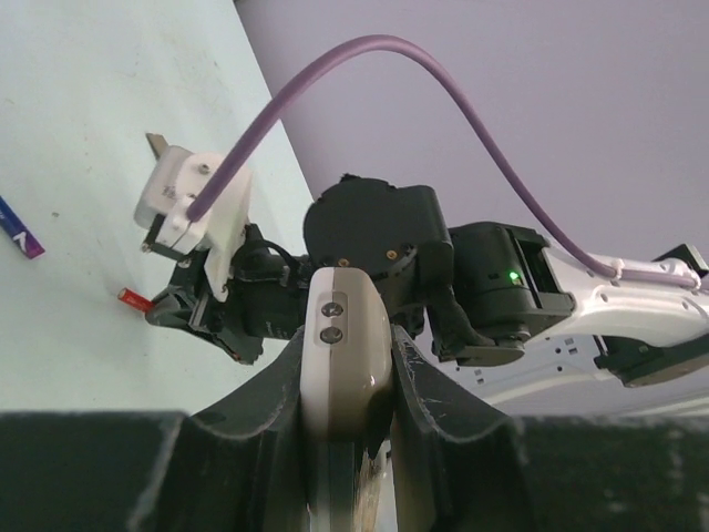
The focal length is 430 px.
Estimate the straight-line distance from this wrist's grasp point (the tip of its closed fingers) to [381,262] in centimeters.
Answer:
5.3

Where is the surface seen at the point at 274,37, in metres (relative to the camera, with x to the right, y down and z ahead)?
(-0.164, -0.452, 0.836)

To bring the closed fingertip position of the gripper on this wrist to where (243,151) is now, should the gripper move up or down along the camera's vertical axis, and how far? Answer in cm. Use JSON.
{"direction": "up", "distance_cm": 6.9}

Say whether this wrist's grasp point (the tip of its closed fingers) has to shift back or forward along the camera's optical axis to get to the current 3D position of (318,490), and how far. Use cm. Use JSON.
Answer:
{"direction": "back", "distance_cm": 5.3}

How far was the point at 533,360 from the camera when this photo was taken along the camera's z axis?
45.8cm

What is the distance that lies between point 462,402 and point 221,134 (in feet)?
1.843

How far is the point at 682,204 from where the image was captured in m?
0.702

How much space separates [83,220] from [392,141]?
0.595m

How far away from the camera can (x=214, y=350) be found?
0.412 meters

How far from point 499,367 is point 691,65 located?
0.584m

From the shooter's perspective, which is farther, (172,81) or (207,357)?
(172,81)

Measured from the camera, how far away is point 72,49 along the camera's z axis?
0.373 m

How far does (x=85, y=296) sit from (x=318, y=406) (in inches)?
11.18

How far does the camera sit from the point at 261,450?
0.059 meters

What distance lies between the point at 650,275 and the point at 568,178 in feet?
1.548

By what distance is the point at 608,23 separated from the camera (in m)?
0.684

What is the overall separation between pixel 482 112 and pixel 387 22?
0.238 metres

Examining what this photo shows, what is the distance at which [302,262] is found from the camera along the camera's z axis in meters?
0.275

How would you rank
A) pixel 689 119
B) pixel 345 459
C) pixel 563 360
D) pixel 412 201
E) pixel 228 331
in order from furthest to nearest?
pixel 689 119, pixel 563 360, pixel 228 331, pixel 412 201, pixel 345 459

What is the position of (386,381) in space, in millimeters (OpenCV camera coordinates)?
(6, 24, 94)

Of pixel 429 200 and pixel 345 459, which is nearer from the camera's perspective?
pixel 345 459

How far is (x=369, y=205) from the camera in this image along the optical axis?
21.0cm

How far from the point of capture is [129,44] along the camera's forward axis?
449mm

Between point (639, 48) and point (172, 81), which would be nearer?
point (172, 81)

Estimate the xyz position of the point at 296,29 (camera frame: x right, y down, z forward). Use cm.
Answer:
(-11.9, -45.9, 82.2)

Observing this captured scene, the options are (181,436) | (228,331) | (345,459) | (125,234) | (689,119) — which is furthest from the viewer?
(689,119)

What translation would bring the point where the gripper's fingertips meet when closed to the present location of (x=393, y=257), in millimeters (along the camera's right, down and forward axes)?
(18, -23, 49)
